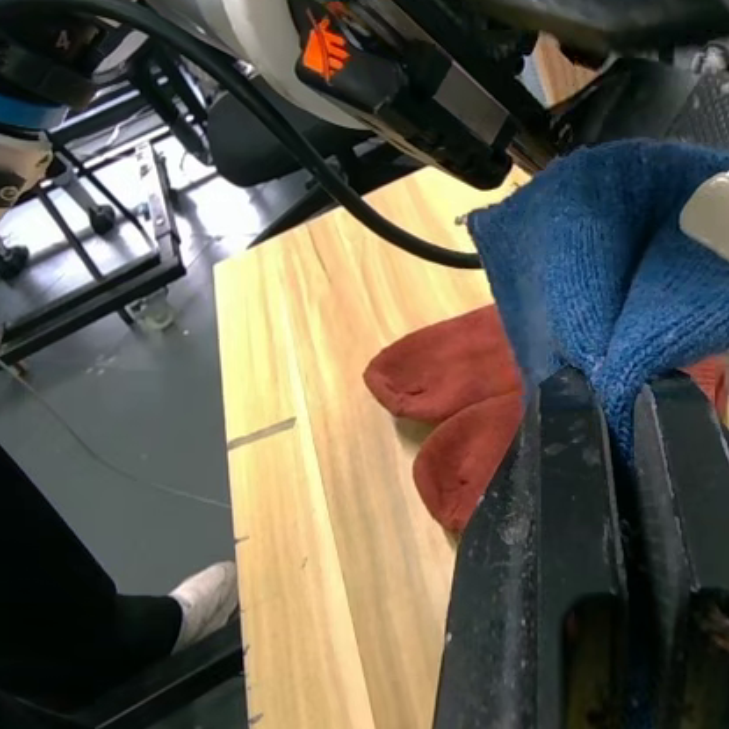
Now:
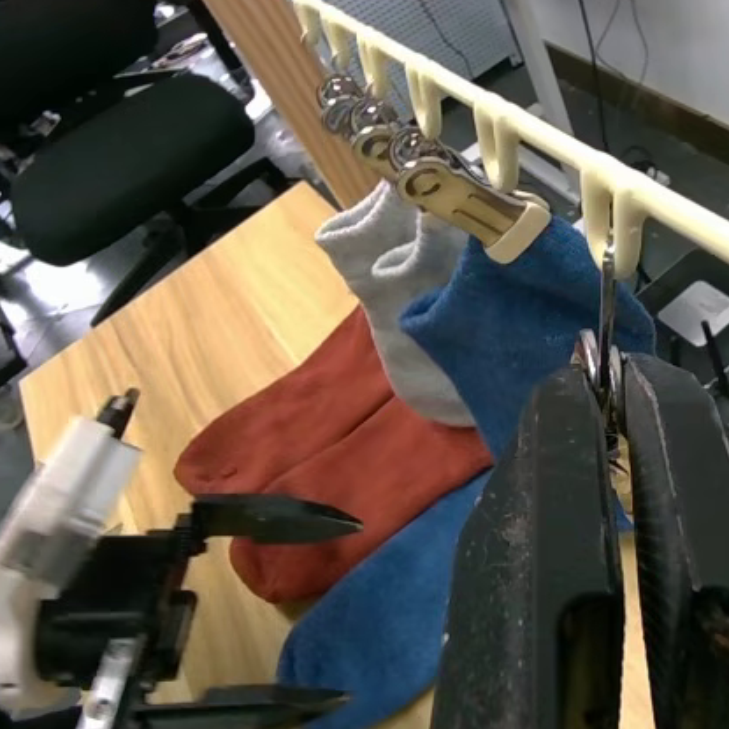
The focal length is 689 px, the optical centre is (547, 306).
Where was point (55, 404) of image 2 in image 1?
[244, 295]
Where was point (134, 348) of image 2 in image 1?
[326, 255]
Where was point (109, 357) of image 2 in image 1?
[301, 259]
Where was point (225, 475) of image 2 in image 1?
[412, 392]
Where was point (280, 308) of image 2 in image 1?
hidden
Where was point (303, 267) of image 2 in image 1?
hidden
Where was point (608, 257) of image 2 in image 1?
moved
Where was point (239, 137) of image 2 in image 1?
hidden
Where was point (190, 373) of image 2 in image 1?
[381, 288]
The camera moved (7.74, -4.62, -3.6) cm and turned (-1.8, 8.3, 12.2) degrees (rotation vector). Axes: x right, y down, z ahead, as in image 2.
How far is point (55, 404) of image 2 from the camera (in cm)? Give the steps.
In image 1: (244, 295)
Lens distortion: too large to triangulate
Estimated depth ≈ 54.2 cm
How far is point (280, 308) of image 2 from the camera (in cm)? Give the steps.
In image 1: hidden, so can't triangulate
Estimated depth ≈ 54.4 cm
